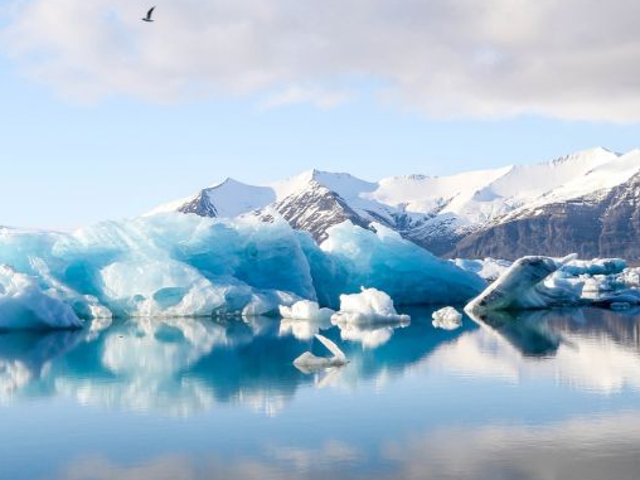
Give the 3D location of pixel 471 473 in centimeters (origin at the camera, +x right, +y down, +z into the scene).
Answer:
(169, 261, 1061)

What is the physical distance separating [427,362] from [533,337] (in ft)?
26.4

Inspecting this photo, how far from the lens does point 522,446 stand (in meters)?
12.1

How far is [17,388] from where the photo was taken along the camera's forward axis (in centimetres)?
1767

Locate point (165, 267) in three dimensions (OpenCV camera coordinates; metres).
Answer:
(-6.32, 1.15, 37.60)

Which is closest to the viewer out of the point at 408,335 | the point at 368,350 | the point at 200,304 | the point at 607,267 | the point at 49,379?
the point at 49,379

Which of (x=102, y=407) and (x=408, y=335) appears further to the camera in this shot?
(x=408, y=335)

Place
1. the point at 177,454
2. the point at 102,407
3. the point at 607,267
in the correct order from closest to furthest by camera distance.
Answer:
the point at 177,454
the point at 102,407
the point at 607,267

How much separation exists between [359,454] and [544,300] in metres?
34.3

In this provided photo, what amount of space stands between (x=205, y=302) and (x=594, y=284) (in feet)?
84.5

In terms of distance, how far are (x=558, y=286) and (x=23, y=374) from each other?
104ft

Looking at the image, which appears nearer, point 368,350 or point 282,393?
point 282,393

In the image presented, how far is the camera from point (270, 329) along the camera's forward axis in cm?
3324

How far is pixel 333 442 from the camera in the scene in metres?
12.4

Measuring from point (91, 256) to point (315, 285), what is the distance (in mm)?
12163

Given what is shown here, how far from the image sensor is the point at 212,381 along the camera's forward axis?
737 inches

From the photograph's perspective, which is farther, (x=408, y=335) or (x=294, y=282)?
(x=294, y=282)

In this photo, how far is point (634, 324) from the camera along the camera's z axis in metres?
34.3

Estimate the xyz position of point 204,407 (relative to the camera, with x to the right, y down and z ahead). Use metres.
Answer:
(-1.93, 2.81, 15.45)

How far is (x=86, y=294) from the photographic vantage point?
3897cm

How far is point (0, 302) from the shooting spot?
1235 inches

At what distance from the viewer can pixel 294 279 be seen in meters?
41.9

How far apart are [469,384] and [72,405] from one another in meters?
7.48
